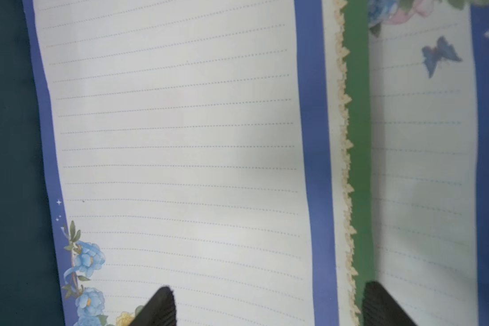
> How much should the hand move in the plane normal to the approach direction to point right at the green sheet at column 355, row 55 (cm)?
3.2 centimeters to the right, then 6.2 centimeters up
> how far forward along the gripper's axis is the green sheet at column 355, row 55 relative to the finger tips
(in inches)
1.9 inches
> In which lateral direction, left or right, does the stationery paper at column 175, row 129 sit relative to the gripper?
left
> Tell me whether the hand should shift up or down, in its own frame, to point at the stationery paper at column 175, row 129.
up
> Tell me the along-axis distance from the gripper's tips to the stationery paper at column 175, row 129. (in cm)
7.1 centimeters
